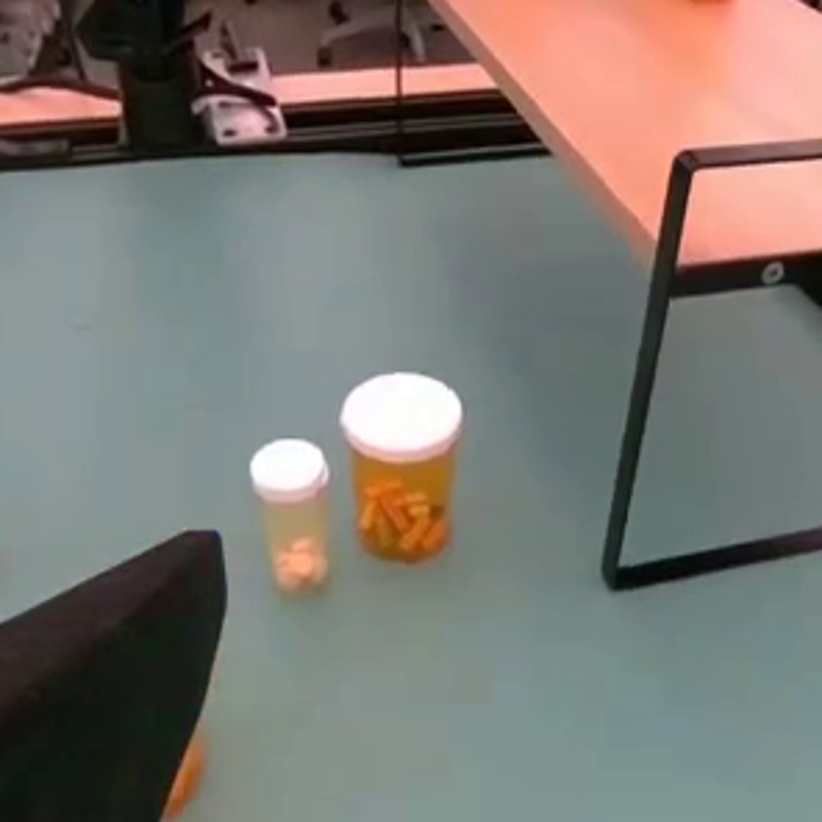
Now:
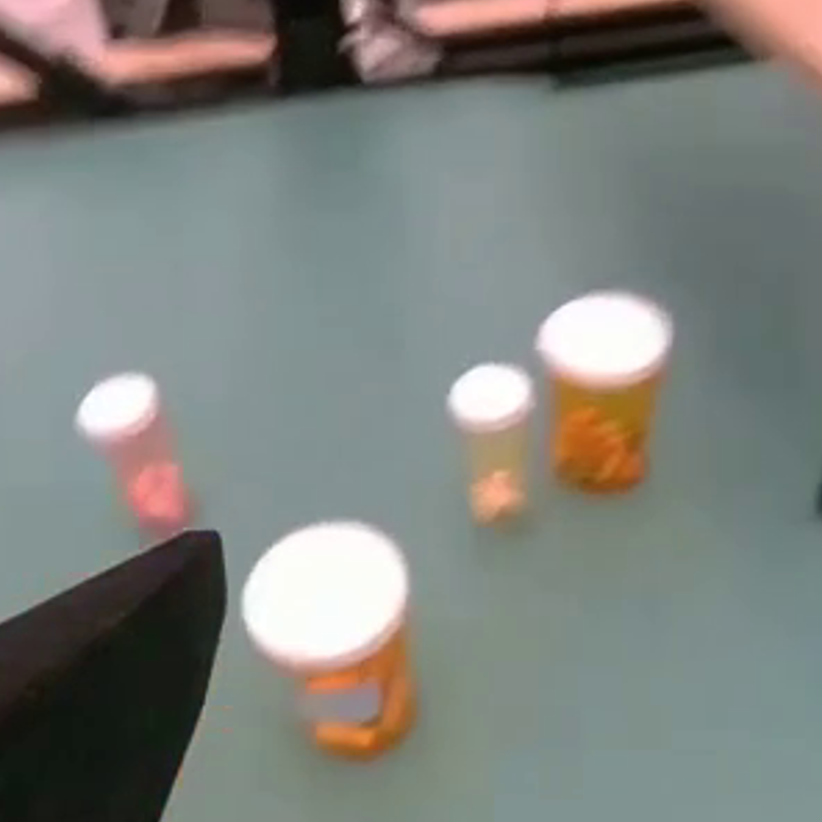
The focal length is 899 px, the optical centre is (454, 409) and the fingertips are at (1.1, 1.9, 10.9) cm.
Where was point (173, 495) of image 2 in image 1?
out of view
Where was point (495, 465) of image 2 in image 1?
[297, 534]
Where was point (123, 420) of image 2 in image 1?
out of view
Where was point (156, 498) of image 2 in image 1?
out of view
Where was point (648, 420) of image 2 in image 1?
[447, 491]
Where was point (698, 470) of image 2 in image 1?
[495, 539]
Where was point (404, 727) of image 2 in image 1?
[189, 797]
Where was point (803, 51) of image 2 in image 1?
[578, 161]
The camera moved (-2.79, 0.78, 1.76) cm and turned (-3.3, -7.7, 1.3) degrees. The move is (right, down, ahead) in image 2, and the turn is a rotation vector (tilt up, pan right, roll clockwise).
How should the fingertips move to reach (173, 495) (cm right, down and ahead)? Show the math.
In image 1: out of view, so can't triangulate
Estimated depth ~ 34.5 cm
Right of the camera = (x - centre x) * depth / focal length = (173 - 454) * 34.5 / 899 = -10.8 cm
Down from the camera = (y - centre y) * depth / focal length = (495 - 409) * 34.5 / 899 = 3.3 cm
From the fingertips = (right, down, depth) - fingertips = (-10.8, 3.3, 34.5) - (1.1, 1.9, 10.9) = (-11.9, 1.4, 23.6) cm
Would the fingertips close on that exact spot? no
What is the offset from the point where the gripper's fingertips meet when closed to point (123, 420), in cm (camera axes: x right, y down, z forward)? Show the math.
In image 1: out of view, so can't triangulate
Estimated depth ~ 31.3 cm
Right of the camera = (x - centre x) * depth / focal length = (123 - 454) * 31.3 / 899 = -11.5 cm
Down from the camera = (y - centre y) * depth / focal length = (420 - 409) * 31.3 / 899 = 0.4 cm
From the fingertips = (right, down, depth) - fingertips = (-11.5, 0.4, 31.3) - (1.1, 1.9, 10.9) = (-12.6, -1.5, 20.4) cm
Would the fingertips close on that exact spot? no
